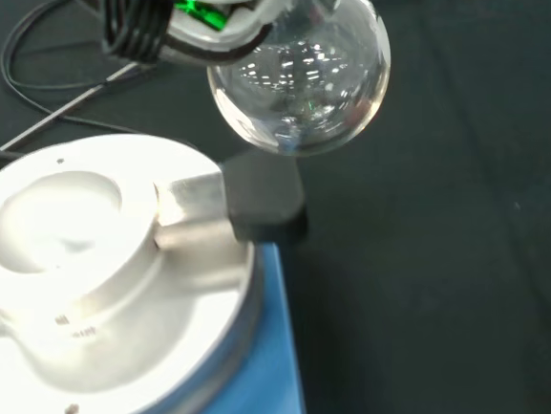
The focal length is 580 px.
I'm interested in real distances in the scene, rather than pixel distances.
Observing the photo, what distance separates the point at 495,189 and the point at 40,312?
0.906ft

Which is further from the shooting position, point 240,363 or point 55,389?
point 240,363

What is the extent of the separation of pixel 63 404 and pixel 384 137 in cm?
27.4

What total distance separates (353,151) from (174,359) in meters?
0.226

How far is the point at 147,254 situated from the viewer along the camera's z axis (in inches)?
8.71

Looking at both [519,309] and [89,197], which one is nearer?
[89,197]

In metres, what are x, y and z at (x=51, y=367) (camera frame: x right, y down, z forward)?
(-0.082, 0.059, 0.217)

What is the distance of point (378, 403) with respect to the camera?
29.3 centimetres

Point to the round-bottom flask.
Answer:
(300,73)

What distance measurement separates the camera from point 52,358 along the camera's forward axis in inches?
8.65

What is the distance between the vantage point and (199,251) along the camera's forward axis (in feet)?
0.787

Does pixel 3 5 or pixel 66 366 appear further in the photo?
pixel 3 5

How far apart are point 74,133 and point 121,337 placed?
0.257m

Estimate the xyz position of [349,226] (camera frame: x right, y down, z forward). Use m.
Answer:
(0.046, 0.012, 0.361)

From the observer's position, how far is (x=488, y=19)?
472 mm

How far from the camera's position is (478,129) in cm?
40.0

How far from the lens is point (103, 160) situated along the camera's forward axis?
0.242 meters

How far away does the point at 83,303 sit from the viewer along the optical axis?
210mm
